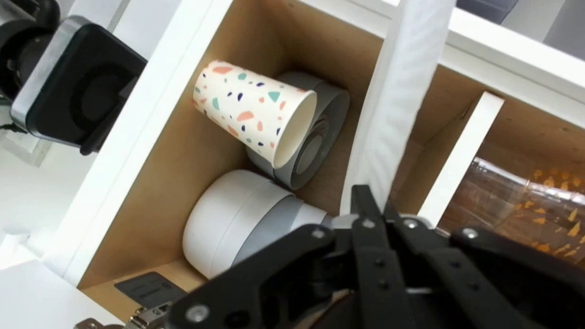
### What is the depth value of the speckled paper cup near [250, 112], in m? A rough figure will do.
It's about 0.35 m away.

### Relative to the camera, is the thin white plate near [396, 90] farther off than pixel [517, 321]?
yep

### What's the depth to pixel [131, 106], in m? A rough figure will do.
It's about 0.37 m away.

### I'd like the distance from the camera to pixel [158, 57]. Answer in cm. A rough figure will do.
The camera is 37 cm from pixel [158, 57].

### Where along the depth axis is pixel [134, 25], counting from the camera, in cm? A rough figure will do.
Its depth is about 79 cm.

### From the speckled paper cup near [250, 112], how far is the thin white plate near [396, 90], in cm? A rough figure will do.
approx 21 cm

